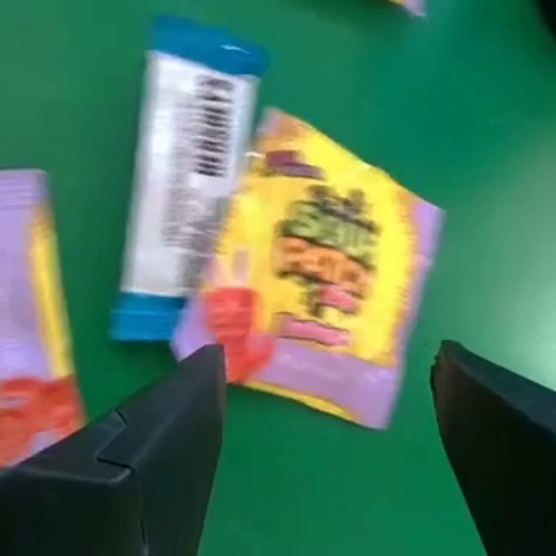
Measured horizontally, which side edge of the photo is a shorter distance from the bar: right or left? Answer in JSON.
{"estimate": "left"}
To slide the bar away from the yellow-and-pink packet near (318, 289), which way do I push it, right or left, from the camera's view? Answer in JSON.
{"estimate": "left"}
